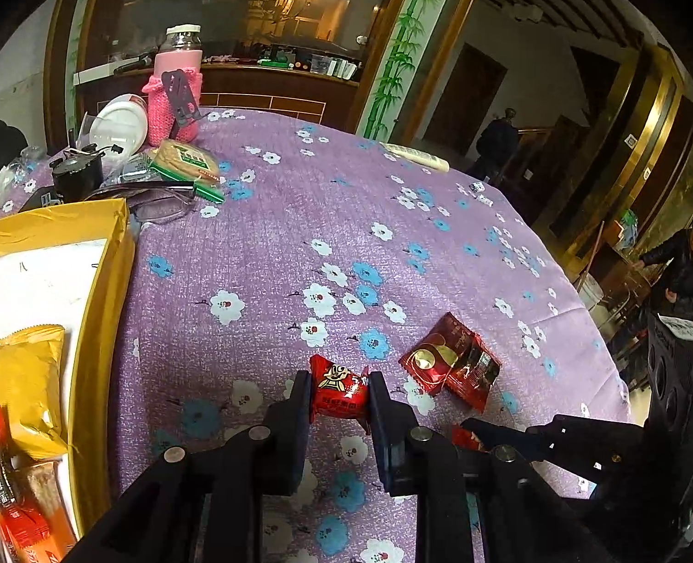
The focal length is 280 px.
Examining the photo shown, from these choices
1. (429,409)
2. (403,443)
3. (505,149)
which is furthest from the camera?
(505,149)

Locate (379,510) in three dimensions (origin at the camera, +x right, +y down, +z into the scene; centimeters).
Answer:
(1.8, 11.6, 10.8)

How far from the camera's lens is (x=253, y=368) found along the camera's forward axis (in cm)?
14.3

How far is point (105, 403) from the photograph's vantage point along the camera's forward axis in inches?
3.44

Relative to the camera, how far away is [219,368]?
0.448 ft

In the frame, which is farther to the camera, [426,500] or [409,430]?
[409,430]

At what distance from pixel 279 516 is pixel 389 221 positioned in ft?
0.928

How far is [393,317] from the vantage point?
207 millimetres

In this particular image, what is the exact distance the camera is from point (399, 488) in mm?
61

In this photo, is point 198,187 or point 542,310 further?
point 542,310

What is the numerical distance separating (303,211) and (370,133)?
111.1 centimetres

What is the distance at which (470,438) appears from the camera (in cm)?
14.3

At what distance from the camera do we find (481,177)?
278.3 cm

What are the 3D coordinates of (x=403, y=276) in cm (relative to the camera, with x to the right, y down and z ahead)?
(5.0, -0.5, 24.1)

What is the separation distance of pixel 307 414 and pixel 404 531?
9.4cm

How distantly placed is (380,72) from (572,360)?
1216 millimetres

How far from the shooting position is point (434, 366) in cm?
17.6
